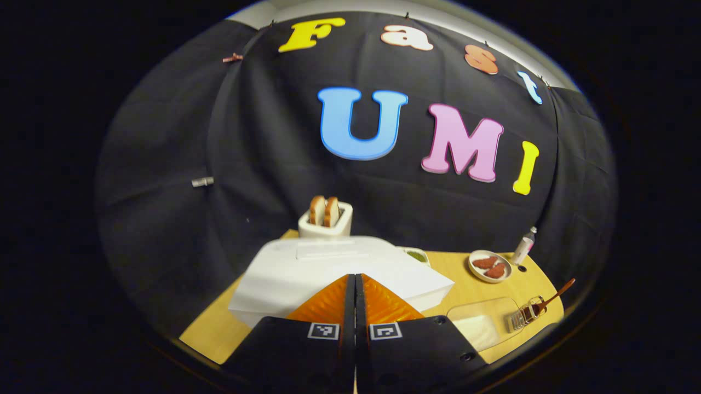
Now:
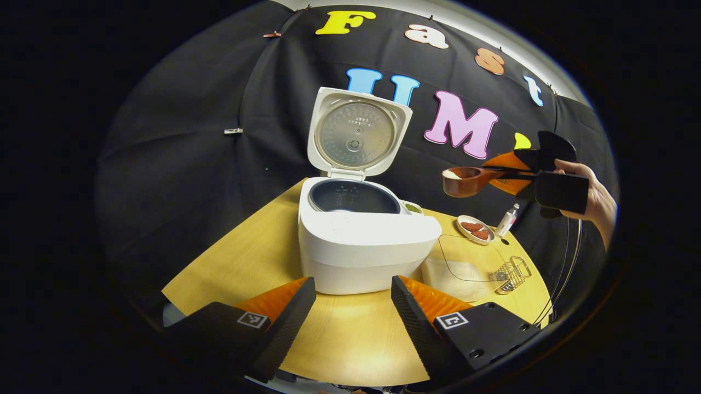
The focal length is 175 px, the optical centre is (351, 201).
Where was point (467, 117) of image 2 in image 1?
[470, 133]
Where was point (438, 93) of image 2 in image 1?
[432, 107]
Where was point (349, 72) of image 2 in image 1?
[321, 94]
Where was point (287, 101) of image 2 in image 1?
[255, 140]
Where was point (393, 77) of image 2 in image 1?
[375, 95]
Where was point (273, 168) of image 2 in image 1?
[255, 221]
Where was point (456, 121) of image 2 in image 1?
[457, 140]
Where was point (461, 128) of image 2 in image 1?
[464, 148]
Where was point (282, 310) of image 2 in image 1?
on the gripper
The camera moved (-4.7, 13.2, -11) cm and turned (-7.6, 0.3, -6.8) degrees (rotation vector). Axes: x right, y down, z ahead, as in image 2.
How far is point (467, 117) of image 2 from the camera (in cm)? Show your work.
In image 1: (470, 133)
Lens distortion: too large to triangulate
Depth ≈ 57.2 cm
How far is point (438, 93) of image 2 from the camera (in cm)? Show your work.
In image 1: (432, 107)
Lens distortion: too large to triangulate
Depth ≈ 55.5 cm
